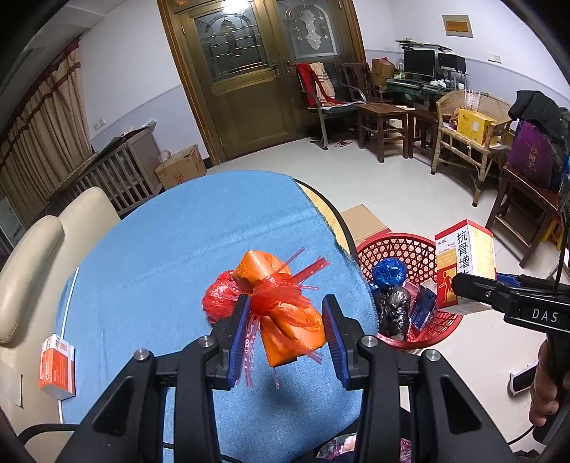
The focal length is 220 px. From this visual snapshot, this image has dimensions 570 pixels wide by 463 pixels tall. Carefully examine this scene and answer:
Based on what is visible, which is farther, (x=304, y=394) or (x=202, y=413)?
(x=304, y=394)

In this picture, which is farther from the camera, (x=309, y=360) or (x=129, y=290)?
(x=129, y=290)

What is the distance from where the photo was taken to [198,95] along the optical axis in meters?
1.886

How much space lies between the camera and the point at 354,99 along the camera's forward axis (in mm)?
2035

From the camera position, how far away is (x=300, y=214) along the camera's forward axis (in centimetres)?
43.4

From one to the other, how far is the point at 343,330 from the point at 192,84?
8.760 feet

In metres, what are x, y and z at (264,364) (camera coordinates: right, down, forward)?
(-0.025, 0.150, 0.244)

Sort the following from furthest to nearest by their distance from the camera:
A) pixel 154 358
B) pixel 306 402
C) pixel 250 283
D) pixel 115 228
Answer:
pixel 115 228, pixel 306 402, pixel 250 283, pixel 154 358

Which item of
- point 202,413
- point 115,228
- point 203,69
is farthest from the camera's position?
point 203,69

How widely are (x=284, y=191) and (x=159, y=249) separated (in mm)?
338

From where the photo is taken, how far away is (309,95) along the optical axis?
196.0cm

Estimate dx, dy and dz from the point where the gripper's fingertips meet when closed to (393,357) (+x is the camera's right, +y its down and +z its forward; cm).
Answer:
(3.9, 0.6, -6.7)

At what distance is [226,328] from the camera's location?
8.5cm

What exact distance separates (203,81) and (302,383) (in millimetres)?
2687

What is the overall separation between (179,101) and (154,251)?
7.520 ft

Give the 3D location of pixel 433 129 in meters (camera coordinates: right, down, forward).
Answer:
(1.280, -0.986, 1.362)

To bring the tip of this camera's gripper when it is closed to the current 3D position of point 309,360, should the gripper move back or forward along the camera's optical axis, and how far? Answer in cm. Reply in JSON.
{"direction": "forward", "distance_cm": 10.5}

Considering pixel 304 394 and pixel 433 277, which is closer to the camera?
pixel 304 394

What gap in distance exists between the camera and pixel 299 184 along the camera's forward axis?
1.716 ft

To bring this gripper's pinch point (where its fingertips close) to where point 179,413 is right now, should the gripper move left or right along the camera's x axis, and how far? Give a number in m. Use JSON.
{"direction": "left", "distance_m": 0.028}

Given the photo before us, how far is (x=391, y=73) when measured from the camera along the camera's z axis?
175.3 cm

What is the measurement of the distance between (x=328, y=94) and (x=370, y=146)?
2.543 ft

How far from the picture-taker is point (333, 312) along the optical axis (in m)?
0.095

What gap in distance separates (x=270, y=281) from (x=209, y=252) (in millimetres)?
329

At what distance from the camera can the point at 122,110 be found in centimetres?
163.9

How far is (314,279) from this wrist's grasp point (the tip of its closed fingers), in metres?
0.195

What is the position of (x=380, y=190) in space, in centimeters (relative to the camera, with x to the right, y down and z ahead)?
(70.5, -39.9, 145.9)
